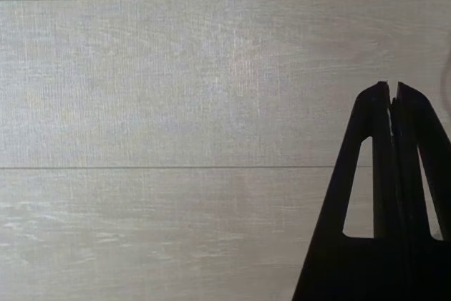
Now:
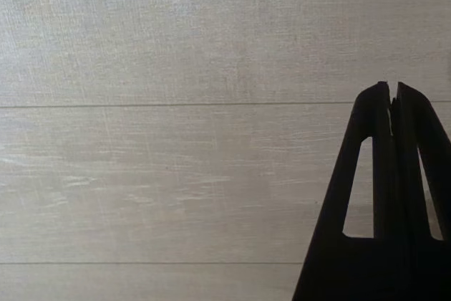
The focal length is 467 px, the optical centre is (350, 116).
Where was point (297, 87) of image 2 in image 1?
[307, 152]
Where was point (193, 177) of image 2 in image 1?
[212, 234]
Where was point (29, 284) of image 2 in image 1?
out of view
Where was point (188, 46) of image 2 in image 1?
[220, 117]
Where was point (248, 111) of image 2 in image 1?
[265, 173]
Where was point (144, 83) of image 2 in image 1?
[181, 148]
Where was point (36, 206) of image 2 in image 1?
[66, 261]
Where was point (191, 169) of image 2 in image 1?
[211, 226]
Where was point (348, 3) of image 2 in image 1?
[350, 83]
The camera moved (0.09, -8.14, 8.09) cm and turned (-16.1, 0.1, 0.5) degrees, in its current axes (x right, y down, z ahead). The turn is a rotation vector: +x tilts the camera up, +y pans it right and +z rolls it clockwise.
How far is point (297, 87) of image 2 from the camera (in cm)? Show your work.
In image 1: (307, 152)
Lens distortion: small
With the camera's turn undone = (307, 152) rotated by (16.1, -0.1, -0.5) degrees = (305, 20)
Parallax in y = 20 - 87 = -67 px
Pixels from centre = 20 - 116 = -96 px
Depth = (focal length * move down - pixels from centre * move ahead) / parallax = (467 * (-8.14) - (-96) * 8.09) / (-67) = (-3801.38 - (-776.64)) / (-67) = -3024.74 / (-67) = 45.1 cm
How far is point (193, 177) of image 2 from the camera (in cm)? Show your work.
In image 1: (212, 234)
Lens distortion: small
With the camera's turn undone = (212, 234) rotated by (16.1, -0.1, -0.5) degrees = (216, 102)
Parallax in y = 102 - 177 = -75 px
Pixels from centre = 102 - 116 = -14 px
Depth = (focal length * move down - pixels from centre * move ahead) / parallax = (467 * (-8.14) - (-14) * 8.09) / (-75) = (-3801.38 - (-113.26)) / (-75) = -3688.12 / (-75) = 49.2 cm
